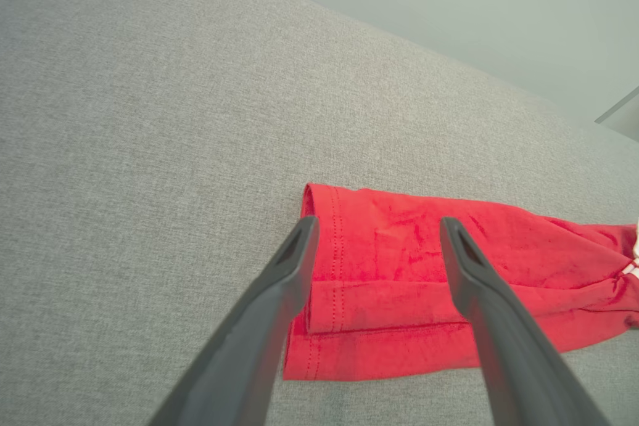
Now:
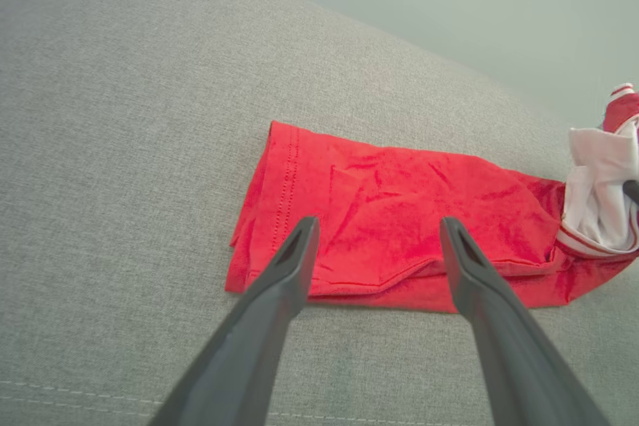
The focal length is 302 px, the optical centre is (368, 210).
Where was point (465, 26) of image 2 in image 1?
[472, 16]
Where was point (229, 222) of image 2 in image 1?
hidden
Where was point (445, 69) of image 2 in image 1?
[462, 81]
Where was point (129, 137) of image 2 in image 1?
[160, 213]
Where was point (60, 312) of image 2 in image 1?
[120, 418]
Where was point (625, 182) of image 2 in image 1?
moved
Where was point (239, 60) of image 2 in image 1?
[259, 101]
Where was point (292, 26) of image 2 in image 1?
[306, 48]
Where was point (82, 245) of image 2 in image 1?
[131, 345]
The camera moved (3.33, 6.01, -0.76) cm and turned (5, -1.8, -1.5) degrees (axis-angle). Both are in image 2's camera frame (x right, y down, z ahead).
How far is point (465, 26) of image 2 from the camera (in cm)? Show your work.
In image 1: (472, 16)
Lens distortion: small
Without the rotation = (472, 16) rotated by (-5, 1.8, 1.5) degrees = (482, 52)
Shift in y = 52 − 26 = 26 px
Pixels from centre = 52 − 210 = -158 px
Depth = (focal length × move down − pixels from centre × move ahead) / shift = (302 × 6.01 − (-158) × (-0.76)) / 26 = (1815.02 − 120.08) / 26 = 1694.94 / 26 = 65.2 cm
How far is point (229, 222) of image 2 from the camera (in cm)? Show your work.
In image 1: hidden, so can't triangulate
Depth ≈ 18.1 cm
